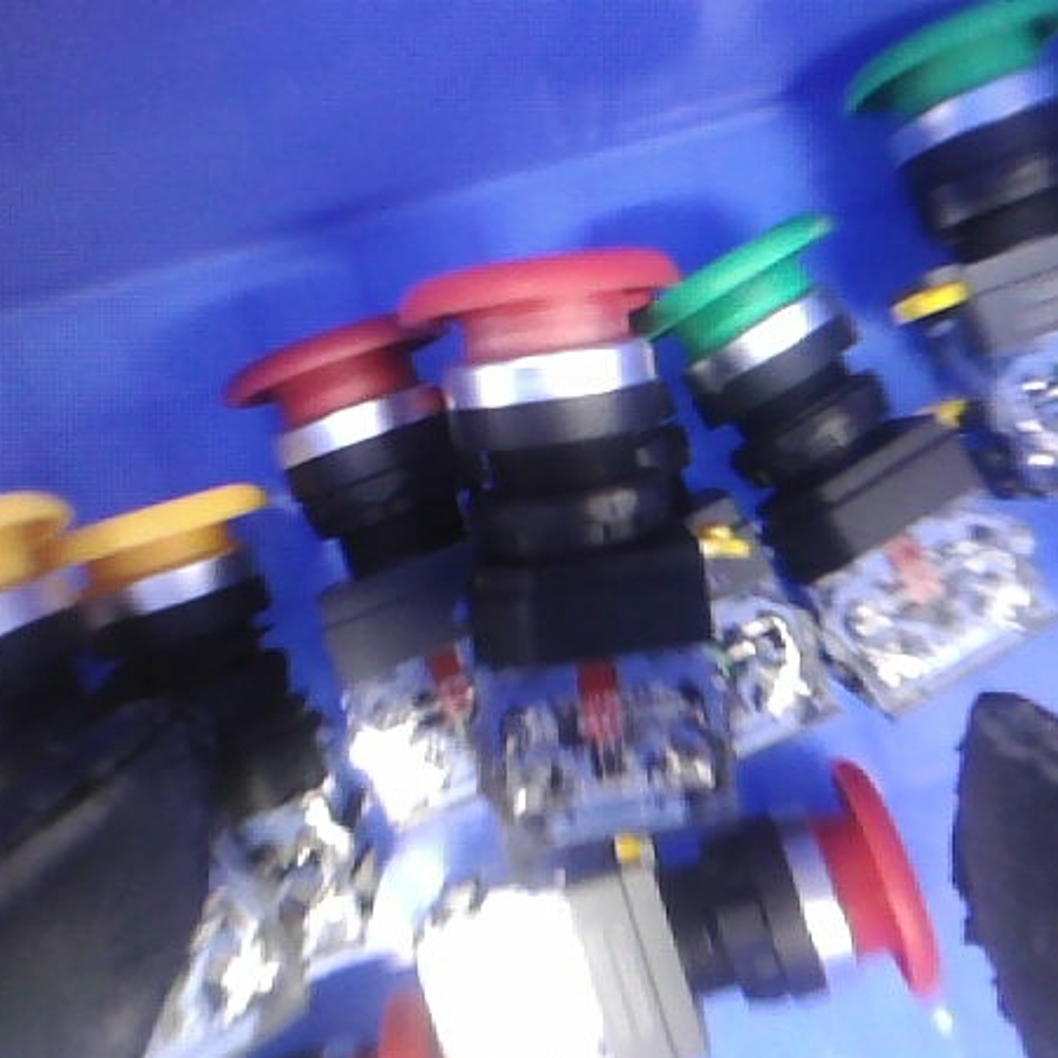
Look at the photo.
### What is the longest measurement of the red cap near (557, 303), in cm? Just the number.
3.3

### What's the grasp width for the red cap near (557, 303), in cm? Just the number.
1.2

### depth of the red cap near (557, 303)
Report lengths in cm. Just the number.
14.0

